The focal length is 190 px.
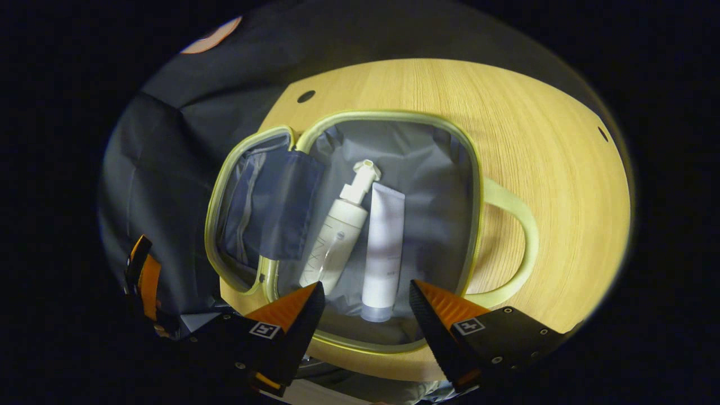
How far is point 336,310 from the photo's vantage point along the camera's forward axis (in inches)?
7.92

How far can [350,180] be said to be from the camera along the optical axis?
0.807ft

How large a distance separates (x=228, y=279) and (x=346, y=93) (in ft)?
1.500

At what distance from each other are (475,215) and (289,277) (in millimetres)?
224

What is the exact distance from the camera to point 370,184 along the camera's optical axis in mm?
226

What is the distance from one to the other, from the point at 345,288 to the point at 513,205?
22.8 centimetres

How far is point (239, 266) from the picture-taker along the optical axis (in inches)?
9.80

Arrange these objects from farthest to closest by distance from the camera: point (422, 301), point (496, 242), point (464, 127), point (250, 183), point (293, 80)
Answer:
1. point (293, 80)
2. point (250, 183)
3. point (464, 127)
4. point (496, 242)
5. point (422, 301)

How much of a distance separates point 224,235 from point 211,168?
1.250ft

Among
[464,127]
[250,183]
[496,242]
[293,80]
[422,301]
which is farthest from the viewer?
[293,80]

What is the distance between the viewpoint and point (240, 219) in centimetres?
27.6

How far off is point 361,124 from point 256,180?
0.218m

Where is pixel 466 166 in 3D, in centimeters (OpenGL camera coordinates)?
(11.4, 5.0, -16.7)

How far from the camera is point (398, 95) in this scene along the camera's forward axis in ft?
0.883

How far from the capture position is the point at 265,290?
0.176 metres

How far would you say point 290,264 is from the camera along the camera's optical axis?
0.682ft

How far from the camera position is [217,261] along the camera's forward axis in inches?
9.42

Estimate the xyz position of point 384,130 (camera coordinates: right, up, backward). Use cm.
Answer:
(3.0, 11.2, -21.0)

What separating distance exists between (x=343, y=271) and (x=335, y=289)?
0.107 ft

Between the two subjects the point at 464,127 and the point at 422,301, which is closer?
the point at 422,301

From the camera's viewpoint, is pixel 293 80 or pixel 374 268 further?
pixel 293 80

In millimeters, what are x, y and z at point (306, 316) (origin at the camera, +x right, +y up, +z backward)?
(-35, -79, -93)

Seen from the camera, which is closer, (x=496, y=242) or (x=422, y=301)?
(x=422, y=301)
